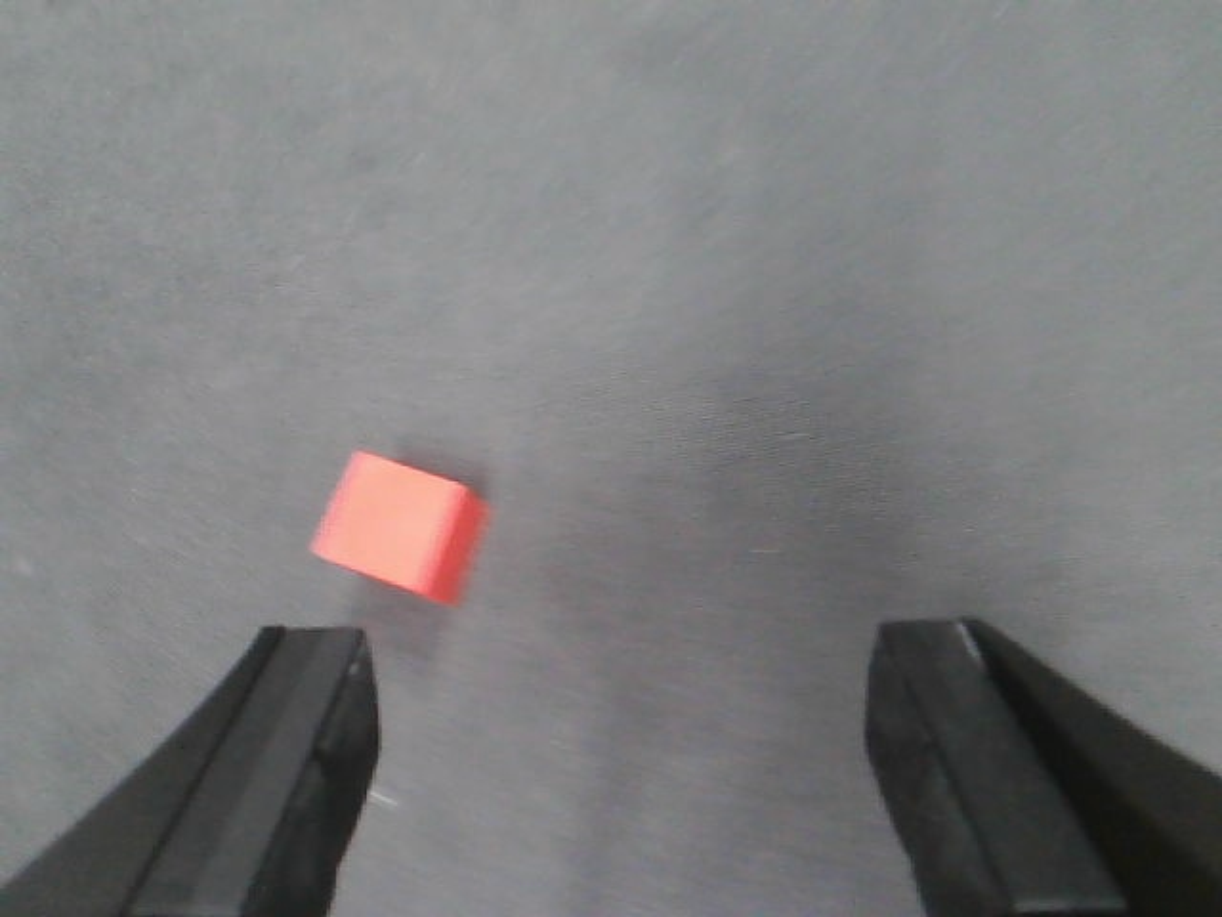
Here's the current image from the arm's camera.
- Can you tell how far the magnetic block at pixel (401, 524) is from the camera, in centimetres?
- about 28.6 cm
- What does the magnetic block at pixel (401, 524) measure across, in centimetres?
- about 3.4 cm
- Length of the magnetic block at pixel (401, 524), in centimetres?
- about 4.8 cm
